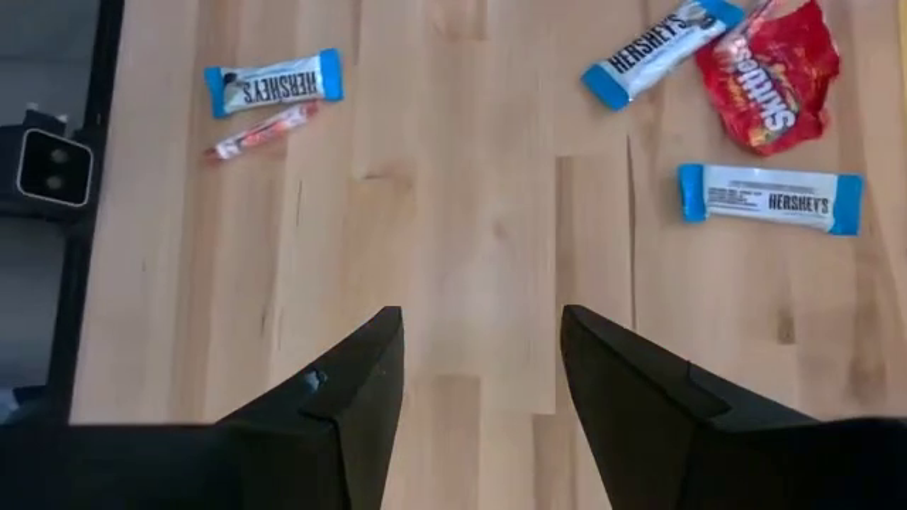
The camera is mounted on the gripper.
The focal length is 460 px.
Would shoving the red packet @ column 773, row 71 rightward bring it closer to the middle of the picture? no
Which side should I shove the bar from, left or right, so it slides out of the frame across the closer side edge? left
Turning the image 90 degrees clockwise, in which half would the bar land, top or bottom? bottom
Seen from the camera, to align the gripper with the red packet @ column 773, row 71, should I move the gripper left or right? right
